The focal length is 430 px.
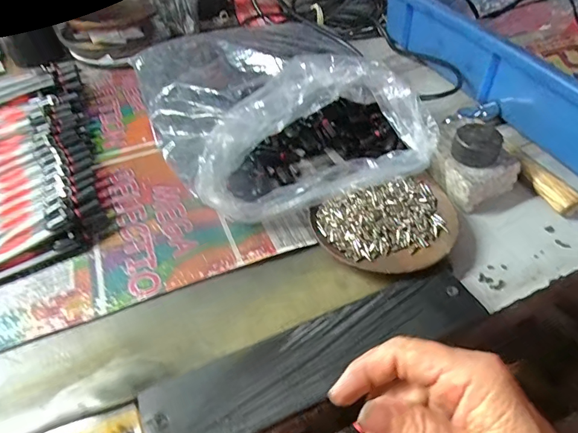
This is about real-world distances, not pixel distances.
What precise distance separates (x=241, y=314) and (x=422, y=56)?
408mm

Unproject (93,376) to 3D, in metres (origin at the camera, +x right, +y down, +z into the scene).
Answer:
(-0.125, 0.102, 0.273)

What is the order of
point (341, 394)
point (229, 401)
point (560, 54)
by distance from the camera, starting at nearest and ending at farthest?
point (341, 394), point (229, 401), point (560, 54)

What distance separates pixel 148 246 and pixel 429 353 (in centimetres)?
23.4

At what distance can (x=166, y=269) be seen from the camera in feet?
1.09

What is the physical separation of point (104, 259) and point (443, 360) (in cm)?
26.3

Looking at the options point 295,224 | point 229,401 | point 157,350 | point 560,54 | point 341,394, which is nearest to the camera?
point 341,394

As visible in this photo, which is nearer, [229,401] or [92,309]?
[229,401]

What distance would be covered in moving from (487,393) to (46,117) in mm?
459

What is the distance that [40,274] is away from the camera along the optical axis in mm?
332

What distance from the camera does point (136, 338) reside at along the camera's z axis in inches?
11.49

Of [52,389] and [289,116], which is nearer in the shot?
[52,389]

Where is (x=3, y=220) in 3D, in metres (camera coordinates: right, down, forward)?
(-0.234, 0.003, 0.351)

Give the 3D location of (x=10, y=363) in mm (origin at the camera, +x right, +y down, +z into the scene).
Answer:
(-183, 97, 280)

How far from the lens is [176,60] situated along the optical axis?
47.0cm

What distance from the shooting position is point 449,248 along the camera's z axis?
1.051 ft

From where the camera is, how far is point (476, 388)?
0.20 meters

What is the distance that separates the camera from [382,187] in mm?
360

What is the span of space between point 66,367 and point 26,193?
169mm

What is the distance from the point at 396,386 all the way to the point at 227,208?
0.608ft

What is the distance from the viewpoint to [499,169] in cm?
36.1

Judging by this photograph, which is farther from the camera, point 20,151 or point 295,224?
point 20,151

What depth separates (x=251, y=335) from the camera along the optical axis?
11.46 inches
